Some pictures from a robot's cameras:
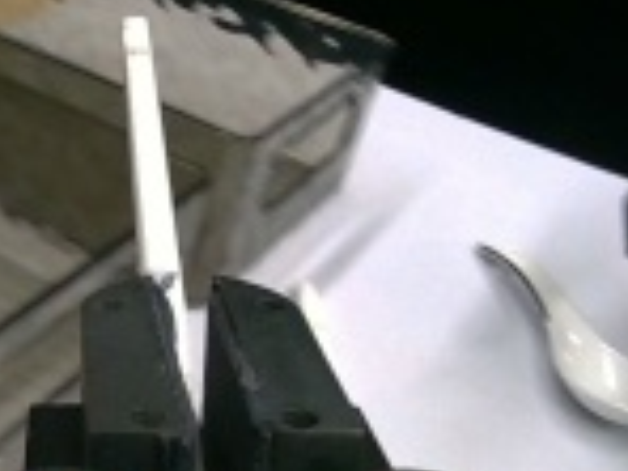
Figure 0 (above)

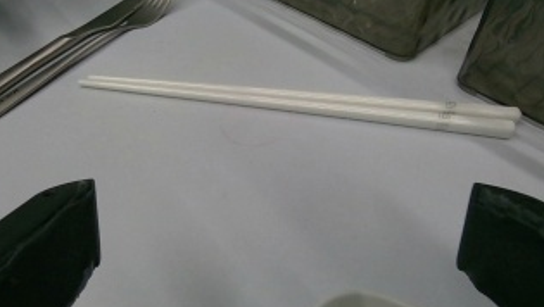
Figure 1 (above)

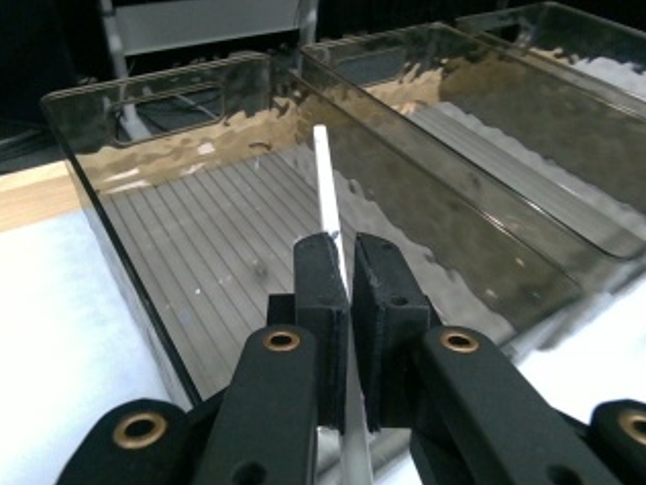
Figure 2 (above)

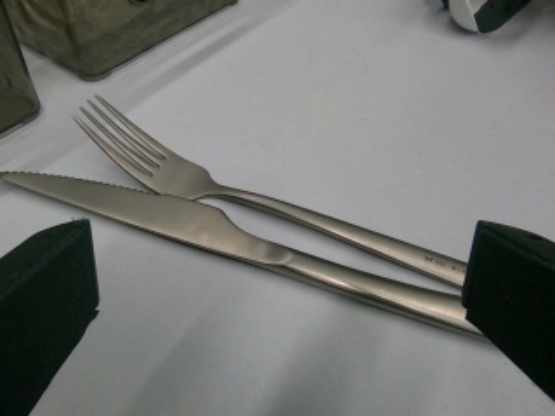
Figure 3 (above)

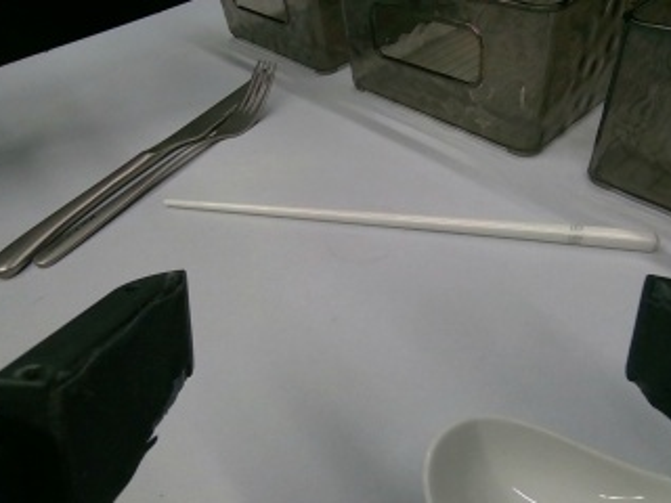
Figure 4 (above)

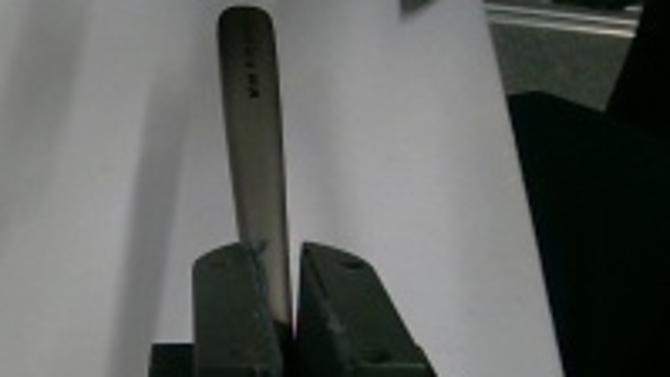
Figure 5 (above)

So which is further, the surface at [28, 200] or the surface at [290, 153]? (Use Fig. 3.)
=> The surface at [290, 153]
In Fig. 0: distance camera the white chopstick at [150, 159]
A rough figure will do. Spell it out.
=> Six inches
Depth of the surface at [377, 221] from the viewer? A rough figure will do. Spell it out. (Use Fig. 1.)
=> Six inches
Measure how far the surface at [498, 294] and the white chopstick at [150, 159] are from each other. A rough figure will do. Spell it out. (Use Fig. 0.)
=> Twelve inches
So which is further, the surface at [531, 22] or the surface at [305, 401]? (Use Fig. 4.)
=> The surface at [531, 22]
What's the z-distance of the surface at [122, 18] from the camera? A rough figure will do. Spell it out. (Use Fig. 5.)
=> Ten inches
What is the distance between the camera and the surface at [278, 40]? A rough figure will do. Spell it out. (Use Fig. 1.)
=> Ten inches
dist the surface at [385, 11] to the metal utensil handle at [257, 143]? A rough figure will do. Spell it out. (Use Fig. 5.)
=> Six inches
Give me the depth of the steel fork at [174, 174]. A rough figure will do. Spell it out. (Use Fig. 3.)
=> Seven inches
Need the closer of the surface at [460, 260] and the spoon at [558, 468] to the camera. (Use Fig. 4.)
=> The spoon at [558, 468]
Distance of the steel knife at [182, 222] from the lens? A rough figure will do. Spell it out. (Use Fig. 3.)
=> Six inches
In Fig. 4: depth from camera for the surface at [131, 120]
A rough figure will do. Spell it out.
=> Fourteen inches
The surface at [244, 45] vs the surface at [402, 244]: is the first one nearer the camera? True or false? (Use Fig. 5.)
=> True
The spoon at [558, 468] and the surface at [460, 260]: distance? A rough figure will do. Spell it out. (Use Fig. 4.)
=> Four inches
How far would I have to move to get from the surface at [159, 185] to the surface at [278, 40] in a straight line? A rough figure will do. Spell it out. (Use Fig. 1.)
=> Five inches
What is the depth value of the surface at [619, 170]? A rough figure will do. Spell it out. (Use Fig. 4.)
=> Eight inches
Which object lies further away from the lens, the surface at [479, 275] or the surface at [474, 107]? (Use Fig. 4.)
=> The surface at [474, 107]
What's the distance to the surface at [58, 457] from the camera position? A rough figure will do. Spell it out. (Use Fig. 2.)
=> Seven inches
